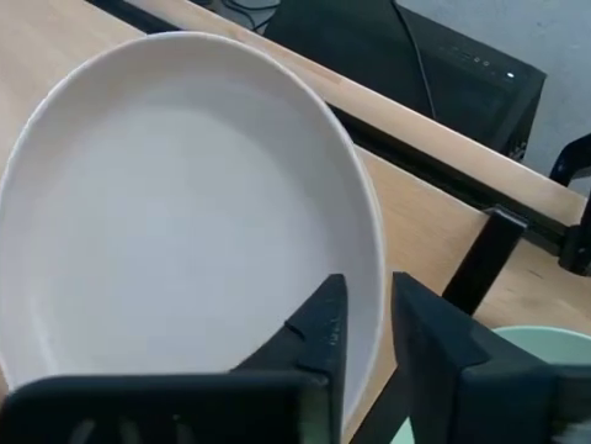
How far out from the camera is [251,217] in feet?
0.559

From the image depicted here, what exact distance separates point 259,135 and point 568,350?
235 mm

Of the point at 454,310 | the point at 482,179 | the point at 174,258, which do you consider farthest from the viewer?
the point at 482,179

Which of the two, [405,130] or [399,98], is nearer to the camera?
[405,130]

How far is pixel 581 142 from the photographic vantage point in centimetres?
28.2

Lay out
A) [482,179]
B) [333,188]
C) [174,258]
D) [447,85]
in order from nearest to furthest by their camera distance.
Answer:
[333,188] < [174,258] < [482,179] < [447,85]

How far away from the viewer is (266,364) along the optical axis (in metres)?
0.061

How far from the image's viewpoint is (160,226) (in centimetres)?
18.4

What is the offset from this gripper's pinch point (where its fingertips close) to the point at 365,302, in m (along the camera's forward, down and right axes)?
(0.034, 0.010, 0.005)

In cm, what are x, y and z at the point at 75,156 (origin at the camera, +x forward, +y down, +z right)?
(19.1, -3.0, -10.0)

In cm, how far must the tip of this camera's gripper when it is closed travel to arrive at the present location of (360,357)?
4.3

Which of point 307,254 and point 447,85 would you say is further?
point 447,85

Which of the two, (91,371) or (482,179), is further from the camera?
(482,179)

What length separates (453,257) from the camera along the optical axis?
5.78 inches

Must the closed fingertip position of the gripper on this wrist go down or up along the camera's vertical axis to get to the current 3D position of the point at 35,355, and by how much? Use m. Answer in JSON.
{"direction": "down", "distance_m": 0.044}

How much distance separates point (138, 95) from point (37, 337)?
0.124 meters

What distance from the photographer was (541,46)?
955 mm

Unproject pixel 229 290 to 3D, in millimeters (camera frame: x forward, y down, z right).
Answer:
(173, 29, -28)

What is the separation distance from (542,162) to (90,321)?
1.070 metres

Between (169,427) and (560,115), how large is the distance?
3.821 ft

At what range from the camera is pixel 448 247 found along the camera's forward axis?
0.485ft

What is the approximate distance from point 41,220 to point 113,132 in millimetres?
56

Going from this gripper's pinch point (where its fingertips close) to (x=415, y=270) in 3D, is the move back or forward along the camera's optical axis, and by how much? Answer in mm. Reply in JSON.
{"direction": "forward", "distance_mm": 45}

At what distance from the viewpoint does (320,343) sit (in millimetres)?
67

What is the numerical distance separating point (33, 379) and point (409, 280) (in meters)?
0.188

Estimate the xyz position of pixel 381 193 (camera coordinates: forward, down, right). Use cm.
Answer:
(15.8, -1.2, 3.5)

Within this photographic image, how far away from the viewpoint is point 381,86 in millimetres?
644
